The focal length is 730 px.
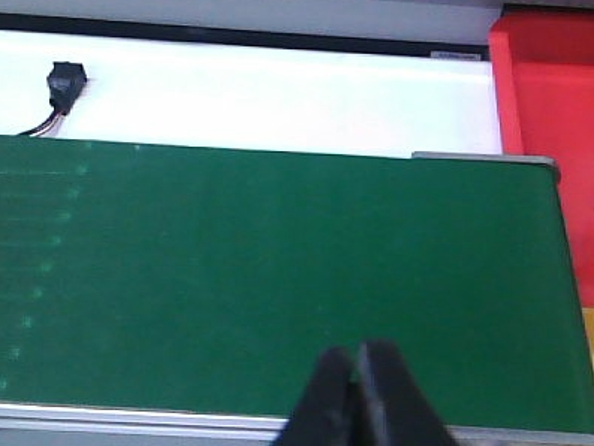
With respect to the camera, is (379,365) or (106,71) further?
(106,71)

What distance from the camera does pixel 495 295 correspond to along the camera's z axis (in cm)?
33.3

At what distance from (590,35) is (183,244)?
1.130ft

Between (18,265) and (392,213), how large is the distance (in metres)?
0.176

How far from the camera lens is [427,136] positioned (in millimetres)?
497

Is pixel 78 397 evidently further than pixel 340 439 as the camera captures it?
Yes

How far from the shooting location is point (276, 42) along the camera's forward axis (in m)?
0.563

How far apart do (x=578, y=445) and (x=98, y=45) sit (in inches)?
17.17

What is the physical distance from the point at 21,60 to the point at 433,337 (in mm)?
385

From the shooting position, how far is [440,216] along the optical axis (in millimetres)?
362

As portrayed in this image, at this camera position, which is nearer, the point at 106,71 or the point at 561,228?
the point at 561,228

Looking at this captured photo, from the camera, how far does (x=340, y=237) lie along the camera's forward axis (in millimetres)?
355

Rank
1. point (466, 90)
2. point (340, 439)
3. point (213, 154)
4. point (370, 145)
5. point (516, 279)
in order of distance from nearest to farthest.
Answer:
1. point (340, 439)
2. point (516, 279)
3. point (213, 154)
4. point (370, 145)
5. point (466, 90)

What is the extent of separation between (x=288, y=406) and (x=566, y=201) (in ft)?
0.816

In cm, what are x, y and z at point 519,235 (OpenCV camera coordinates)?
(10.9, 0.6, 35.4)

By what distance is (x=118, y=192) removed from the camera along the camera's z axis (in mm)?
374

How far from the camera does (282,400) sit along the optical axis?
0.996 feet

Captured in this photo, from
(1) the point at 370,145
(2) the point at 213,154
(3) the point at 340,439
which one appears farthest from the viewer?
(1) the point at 370,145

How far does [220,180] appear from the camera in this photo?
37.8 cm

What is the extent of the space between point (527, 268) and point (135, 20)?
366mm

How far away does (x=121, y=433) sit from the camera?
31.2 cm

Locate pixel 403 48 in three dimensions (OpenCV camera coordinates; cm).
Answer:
(8.1, -13.3, 55.6)

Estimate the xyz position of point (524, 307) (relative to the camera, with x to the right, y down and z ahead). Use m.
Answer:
(0.103, 0.038, 0.328)
